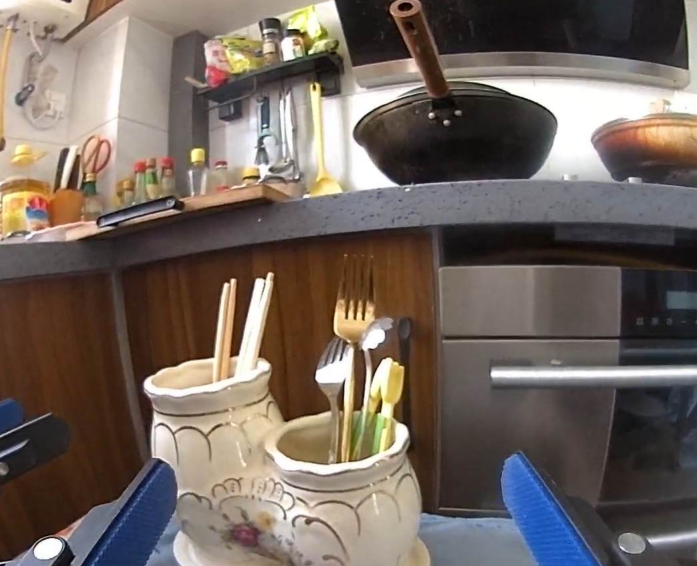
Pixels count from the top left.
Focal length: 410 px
| front-most of the surface at <463, 351>, the brown pan at pixel <666, 147> | the surface at <463, 351> |
| the cream ceramic double-pot utensil holder at pixel <288, 505>/the steel oven at pixel <639, 398> farther from lens | the steel oven |
| nearer item, the black wok at pixel <454, 132> vs the gold fork at pixel <353, 332> | the gold fork |
| depth to the dark counter at pixel <274, 213> | 0.449 m |
